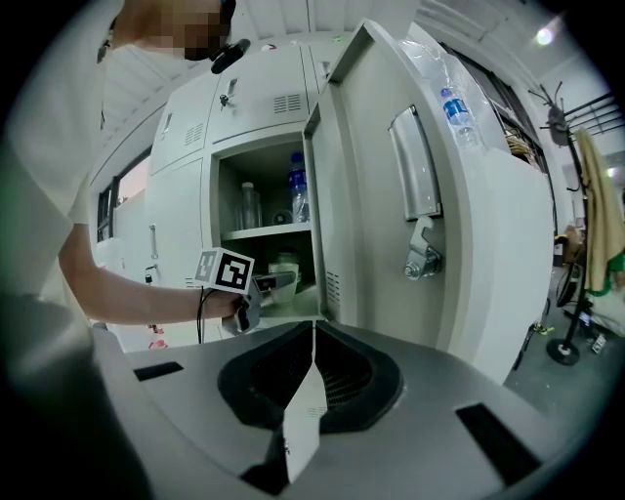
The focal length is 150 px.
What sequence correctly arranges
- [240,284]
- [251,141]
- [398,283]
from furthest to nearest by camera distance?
[251,141]
[240,284]
[398,283]

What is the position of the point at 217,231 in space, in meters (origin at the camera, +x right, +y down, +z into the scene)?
(-0.239, -0.045, 0.330)

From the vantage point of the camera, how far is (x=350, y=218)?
0.17m

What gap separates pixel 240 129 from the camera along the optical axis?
29.0cm

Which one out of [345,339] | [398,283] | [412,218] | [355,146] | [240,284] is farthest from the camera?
[240,284]

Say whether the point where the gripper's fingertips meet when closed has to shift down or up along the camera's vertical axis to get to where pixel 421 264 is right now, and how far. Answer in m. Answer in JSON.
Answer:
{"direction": "up", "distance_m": 0.044}

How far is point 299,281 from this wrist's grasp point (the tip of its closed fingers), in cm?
37.8

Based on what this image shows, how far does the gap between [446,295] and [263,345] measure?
0.374 ft

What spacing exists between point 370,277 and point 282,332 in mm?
119

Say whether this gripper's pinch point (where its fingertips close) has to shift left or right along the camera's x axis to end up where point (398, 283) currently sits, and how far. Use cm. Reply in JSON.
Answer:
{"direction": "right", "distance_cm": 8.4}

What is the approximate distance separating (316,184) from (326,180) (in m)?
0.05

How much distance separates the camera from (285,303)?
1.221ft

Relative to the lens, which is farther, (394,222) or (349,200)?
(349,200)

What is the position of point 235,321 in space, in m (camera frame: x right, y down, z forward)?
(-0.148, 0.137, 0.248)

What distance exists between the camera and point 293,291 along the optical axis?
0.37 meters

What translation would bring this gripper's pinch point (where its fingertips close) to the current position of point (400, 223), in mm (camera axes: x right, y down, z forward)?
(81, -76, 7)

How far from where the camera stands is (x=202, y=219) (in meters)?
0.31

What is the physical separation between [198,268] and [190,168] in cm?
29.9

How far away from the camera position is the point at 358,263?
0.552ft

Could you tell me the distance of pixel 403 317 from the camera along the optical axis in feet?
0.38

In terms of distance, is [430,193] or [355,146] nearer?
[430,193]

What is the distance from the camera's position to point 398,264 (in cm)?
12.0

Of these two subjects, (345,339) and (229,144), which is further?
(229,144)

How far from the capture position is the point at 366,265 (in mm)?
168

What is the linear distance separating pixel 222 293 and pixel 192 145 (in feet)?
1.38

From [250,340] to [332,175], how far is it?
213 mm

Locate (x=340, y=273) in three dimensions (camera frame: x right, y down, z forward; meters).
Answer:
(0.040, 0.035, 0.214)
